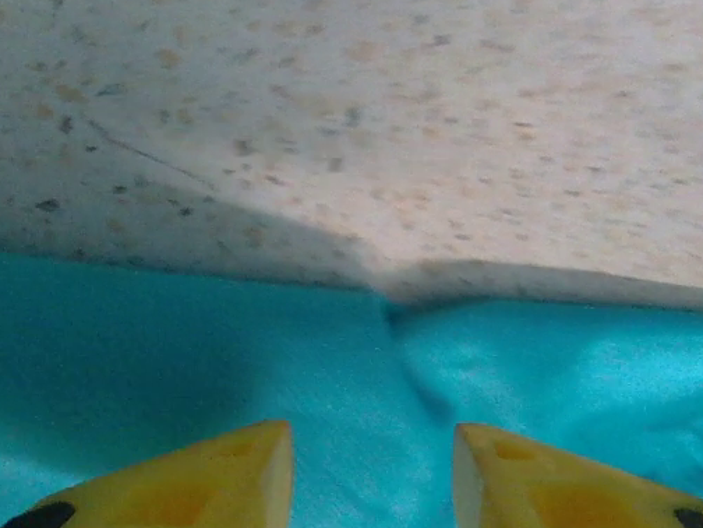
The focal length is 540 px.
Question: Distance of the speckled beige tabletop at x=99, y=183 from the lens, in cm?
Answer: about 10.6 centimetres

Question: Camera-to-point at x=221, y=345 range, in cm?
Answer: about 12.4 centimetres

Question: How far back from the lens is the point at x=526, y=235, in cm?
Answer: about 16.1 centimetres

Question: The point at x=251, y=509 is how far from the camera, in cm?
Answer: about 6.6 centimetres

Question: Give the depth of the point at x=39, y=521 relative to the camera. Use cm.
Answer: about 6.2 centimetres

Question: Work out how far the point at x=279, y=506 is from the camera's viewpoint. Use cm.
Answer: about 8.3 centimetres

